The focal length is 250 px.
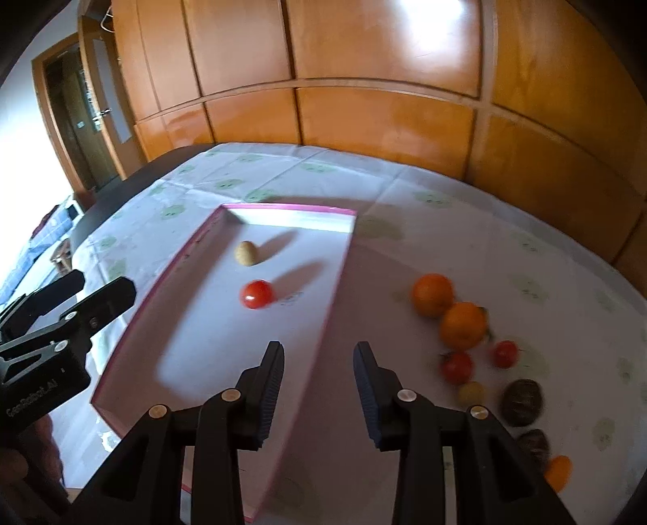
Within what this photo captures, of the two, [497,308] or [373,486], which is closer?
[373,486]

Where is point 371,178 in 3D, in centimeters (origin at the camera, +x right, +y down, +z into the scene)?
(8.6, -16.9, 37.5)

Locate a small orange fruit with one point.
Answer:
(558,471)

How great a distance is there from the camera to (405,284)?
9.37 inches

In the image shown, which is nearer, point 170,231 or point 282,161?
point 170,231

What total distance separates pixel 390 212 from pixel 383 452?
0.278 meters

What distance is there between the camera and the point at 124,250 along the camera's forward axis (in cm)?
33.7

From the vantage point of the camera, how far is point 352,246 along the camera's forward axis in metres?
0.276

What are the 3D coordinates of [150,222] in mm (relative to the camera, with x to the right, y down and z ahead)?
(-315, -111, 381)

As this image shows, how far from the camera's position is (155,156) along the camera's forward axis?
3.309ft

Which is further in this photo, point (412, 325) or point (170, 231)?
point (170, 231)

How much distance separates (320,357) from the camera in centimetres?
19.7

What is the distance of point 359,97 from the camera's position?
1.217 ft

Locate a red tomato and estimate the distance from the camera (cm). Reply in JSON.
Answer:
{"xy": [257, 294], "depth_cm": 22.3}

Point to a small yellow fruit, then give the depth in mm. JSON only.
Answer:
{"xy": [471, 394], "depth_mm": 147}

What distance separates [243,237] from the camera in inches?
11.87

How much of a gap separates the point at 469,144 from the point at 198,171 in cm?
57.6

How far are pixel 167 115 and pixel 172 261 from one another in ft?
3.029

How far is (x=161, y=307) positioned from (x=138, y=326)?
0.036 metres

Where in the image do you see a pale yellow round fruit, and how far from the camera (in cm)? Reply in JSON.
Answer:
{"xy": [247, 253], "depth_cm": 25.2}

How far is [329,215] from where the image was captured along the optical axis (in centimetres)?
27.7
